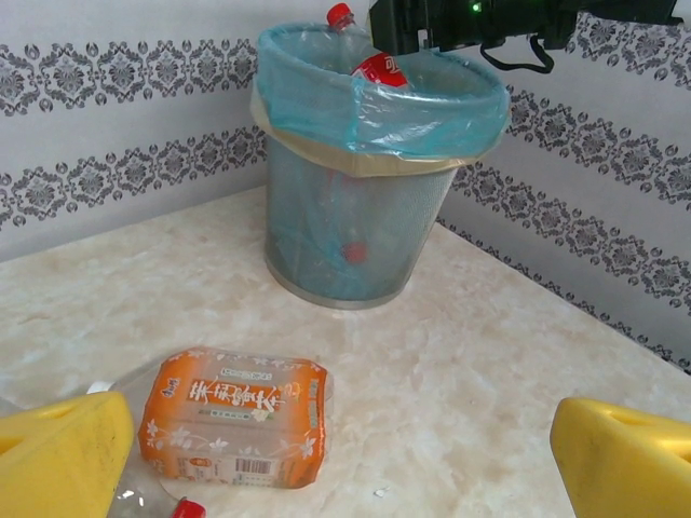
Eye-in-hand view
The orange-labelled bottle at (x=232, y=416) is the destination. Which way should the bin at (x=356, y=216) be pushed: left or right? left
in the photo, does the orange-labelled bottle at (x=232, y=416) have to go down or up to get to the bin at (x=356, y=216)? up
